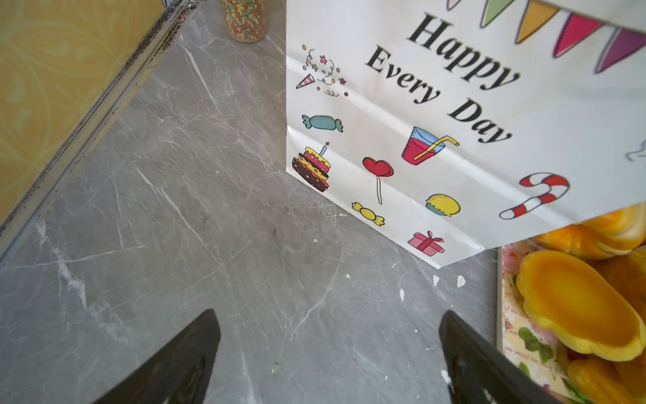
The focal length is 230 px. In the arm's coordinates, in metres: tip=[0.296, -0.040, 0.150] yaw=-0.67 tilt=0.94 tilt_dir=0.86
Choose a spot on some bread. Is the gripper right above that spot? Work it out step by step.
Bread: at (576, 303)
Going straight down, the gripper lands at: (316, 321)
Offset right in the picture ≈ 0.246 m
Offset up in the picture ≈ 0.014 m
Picture right, in the arm's axes = (cos(yaw), sin(yaw)) = (cos(-0.67), sin(-0.67)) = (0.784, -0.621)
Picture up, in the arm's axes = (-sin(yaw), cos(yaw)) = (0.621, 0.784)
Move = offset right · picture right + offset up · picture up = 0.246 · (0.784, -0.621) + 0.014 · (0.621, 0.784) = (0.202, -0.142) m
Goal = tip + move = (0.296, -0.040) + (0.202, -0.142) = (0.498, -0.182) m
Distance to move = √(0.202² + (-0.142)²) = 0.247 m
Lined up (within 0.02 m)? 0.247 ≥ 0.02, so no
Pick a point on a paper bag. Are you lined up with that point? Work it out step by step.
Paper bag: at (384, 105)
Going straight down, the gripper lands at: (316, 321)
Offset right in the picture ≈ 0.039 m
Offset up in the picture ≈ 0.117 m
Picture right, in the arm's axes = (cos(yaw), sin(yaw)) = (cos(-0.67), sin(-0.67)) = (0.784, -0.621)
Picture up, in the arm's axes = (-sin(yaw), cos(yaw)) = (0.621, 0.784)
Move = offset right · picture right + offset up · picture up = 0.039 · (0.784, -0.621) + 0.117 · (0.621, 0.784) = (0.103, 0.068) m
Goal = tip + move = (0.296, -0.040) + (0.103, 0.068) = (0.399, 0.028) m
Distance to move = √(0.103² + 0.068²) = 0.123 m
Lined up (within 0.02 m)? 0.123 ≥ 0.02, so no
